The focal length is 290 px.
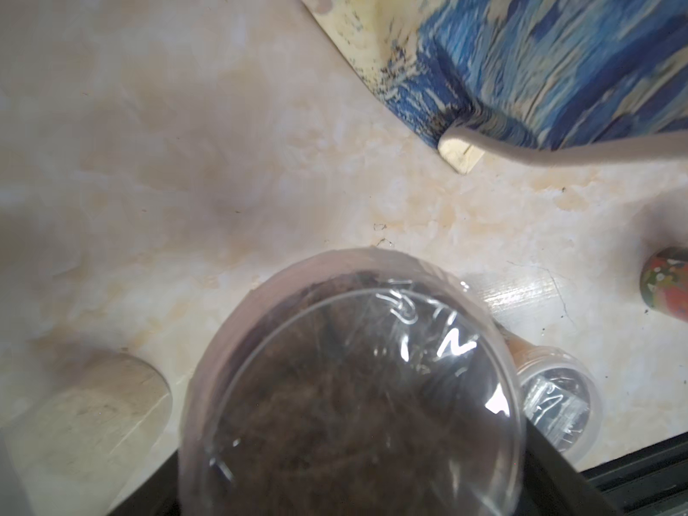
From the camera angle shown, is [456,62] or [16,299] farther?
[16,299]

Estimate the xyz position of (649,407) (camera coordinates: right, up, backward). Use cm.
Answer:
(25.9, -11.9, -23.5)

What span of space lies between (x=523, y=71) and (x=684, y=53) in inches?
1.90

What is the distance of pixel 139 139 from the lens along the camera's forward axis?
18.3 centimetres

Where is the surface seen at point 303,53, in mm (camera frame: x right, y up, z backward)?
(-25, 121, -180)

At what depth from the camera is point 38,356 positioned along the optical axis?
20.1 centimetres

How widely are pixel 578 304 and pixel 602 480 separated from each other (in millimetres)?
151

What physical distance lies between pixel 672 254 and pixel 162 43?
373 mm

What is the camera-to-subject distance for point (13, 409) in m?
0.206

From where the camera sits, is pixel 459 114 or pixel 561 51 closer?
pixel 561 51

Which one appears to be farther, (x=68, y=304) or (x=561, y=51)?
(x=68, y=304)

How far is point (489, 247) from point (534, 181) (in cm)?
5.4

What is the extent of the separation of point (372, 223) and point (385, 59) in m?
0.097

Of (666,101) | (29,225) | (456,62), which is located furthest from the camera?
(29,225)

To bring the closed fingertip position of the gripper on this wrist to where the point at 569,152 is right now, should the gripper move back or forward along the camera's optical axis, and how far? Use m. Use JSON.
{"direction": "forward", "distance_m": 0.020}

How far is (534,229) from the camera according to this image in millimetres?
204

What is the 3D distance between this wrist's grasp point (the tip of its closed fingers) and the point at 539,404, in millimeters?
127

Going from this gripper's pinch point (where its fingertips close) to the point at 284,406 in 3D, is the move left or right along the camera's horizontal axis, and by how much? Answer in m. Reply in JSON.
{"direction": "left", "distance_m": 0.017}

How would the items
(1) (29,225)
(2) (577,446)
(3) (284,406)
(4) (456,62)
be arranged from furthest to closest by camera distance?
(1) (29,225) > (2) (577,446) > (4) (456,62) > (3) (284,406)

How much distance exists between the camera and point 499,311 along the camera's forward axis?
0.212 meters

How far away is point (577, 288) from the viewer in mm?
213

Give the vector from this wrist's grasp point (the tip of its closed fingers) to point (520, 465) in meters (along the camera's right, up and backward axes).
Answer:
(0.032, 0.007, 0.037)

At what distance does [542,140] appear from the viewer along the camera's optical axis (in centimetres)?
12.5

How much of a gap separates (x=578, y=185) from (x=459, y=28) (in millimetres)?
145

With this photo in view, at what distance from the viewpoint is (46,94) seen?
177 mm

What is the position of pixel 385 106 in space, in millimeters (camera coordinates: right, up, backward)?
(28, 94, -187)

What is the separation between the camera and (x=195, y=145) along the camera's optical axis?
18.5 cm
